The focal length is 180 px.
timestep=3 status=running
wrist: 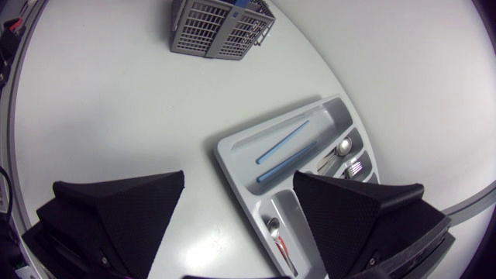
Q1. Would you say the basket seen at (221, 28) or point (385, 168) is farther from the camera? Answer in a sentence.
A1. Comparing the basket seen at (221, 28) with point (385, 168), the object at greater depth is point (385, 168).

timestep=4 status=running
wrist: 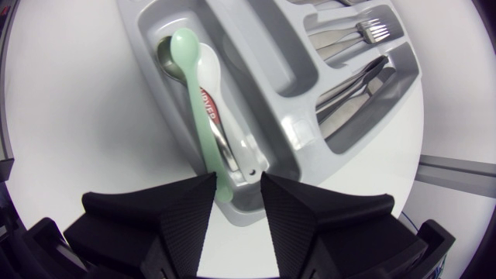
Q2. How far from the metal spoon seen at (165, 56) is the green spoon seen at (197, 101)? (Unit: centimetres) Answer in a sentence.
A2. Between the green spoon seen at (197, 101) and the metal spoon seen at (165, 56), the distance is 5.0 cm.

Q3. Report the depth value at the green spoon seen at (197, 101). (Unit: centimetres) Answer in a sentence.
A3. From the lens, the green spoon seen at (197, 101) is about 11.8 cm away.

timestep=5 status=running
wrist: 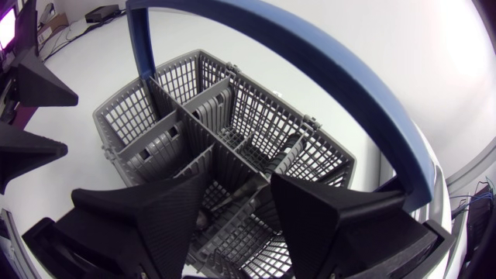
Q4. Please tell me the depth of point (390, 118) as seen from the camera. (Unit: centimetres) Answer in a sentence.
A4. From the lens, point (390, 118) is about 3.2 cm away.

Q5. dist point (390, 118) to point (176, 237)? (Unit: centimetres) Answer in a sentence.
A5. A string stretched from point (390, 118) to point (176, 237) would measure 9.3 cm.

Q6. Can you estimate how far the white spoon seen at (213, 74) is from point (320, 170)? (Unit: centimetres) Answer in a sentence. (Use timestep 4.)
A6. Point (320, 170) and the white spoon seen at (213, 74) sit about 11.6 cm from each other.

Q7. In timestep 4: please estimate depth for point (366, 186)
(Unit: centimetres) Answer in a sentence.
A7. In camera coordinates, point (366, 186) has a depth of 19.6 cm.

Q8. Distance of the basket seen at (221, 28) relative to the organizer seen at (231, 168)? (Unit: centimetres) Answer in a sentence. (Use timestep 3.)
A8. The distance separating the organizer seen at (231, 168) and the basket seen at (221, 28) is roughly 20.2 cm.

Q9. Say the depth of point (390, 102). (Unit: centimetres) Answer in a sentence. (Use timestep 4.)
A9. Point (390, 102) lies at roughly 15.0 cm from the camera.

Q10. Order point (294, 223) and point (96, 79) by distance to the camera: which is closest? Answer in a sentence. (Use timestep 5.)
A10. Comparing point (294, 223) with point (96, 79), the nearer to the camera is point (294, 223).

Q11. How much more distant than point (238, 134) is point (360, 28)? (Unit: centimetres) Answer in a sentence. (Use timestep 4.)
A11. Along the optical axis, point (360, 28) lies beyond point (238, 134) by 3.0 cm.

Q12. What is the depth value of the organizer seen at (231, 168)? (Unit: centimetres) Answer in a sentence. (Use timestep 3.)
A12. The distance from the camera to the organizer seen at (231, 168) is 20.3 cm.

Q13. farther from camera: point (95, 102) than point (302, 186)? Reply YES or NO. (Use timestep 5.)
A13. YES

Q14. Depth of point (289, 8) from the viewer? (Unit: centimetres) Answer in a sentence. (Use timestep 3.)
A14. Looking through the camera, point (289, 8) is about 62.1 cm away.

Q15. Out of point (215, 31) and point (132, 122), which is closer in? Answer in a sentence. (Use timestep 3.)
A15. Of point (215, 31) and point (132, 122), the one in front from the camera's view is point (132, 122).

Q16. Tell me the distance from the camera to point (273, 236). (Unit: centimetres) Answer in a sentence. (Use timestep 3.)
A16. The camera's distance to point (273, 236) comes out to 21.3 cm.

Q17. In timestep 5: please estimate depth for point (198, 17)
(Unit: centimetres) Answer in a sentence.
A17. Along the camera's viewing axis, point (198, 17) is 53.0 cm out.

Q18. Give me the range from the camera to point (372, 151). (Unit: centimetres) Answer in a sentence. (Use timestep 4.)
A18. Point (372, 151) sits 19.6 cm from the camera.

